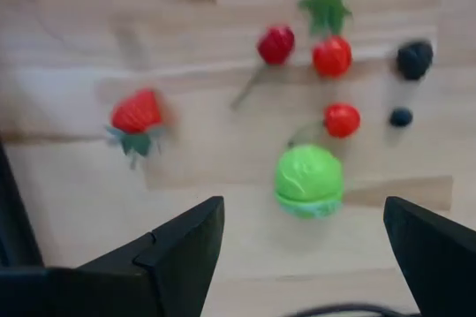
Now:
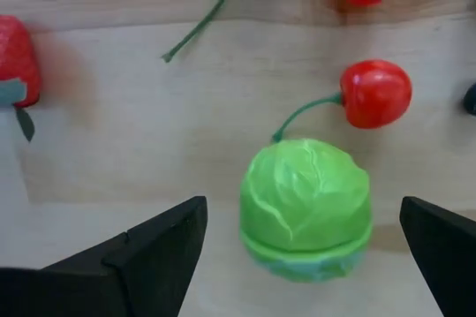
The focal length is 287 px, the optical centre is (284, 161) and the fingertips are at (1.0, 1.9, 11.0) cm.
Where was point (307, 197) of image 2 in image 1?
[310, 174]
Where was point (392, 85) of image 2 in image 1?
[350, 115]
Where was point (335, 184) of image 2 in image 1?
[322, 167]
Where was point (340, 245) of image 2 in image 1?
[327, 196]
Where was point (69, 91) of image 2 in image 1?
[174, 126]
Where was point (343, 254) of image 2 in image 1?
[329, 201]
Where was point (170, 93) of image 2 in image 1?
[232, 124]
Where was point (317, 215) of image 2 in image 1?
[315, 182]
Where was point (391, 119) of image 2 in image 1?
[351, 132]
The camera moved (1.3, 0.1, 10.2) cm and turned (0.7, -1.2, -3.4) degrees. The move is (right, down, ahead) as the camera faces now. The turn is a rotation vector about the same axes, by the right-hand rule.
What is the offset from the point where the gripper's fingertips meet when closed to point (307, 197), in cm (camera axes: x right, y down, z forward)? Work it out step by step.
Same point in image 1: (310, 174)
Lens distortion: small, but the parallax is too slight for a reliable depth
Depth by eye: about 9.0 cm
Right of the camera = (x - centre x) * depth / focal length = (307 - 284) * 9.0 / 287 = 0.7 cm
Down from the camera = (y - centre y) * depth / focal length = (197 - 161) * 9.0 / 287 = 1.1 cm
From the fingertips = (right, down, depth) - fingertips = (0.7, 1.1, 9.0) - (1.0, 1.9, 11.0) = (-0.3, -0.8, -2.0) cm
Between the fingers? maybe
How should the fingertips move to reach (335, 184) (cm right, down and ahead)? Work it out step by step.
Same point in image 1: (322, 167)
Lens distortion: small, but the parallax is too slight for a reliable depth
Depth by eye: about 9.3 cm
Right of the camera = (x - centre x) * depth / focal length = (335 - 284) * 9.3 / 287 = 1.7 cm
Down from the camera = (y - centre y) * depth / focal length = (184 - 161) * 9.3 / 287 = 0.7 cm
From the fingertips = (right, down, depth) - fingertips = (1.7, 0.7, 9.3) - (1.0, 1.9, 11.0) = (0.7, -1.2, -1.7) cm
Between the fingers? maybe
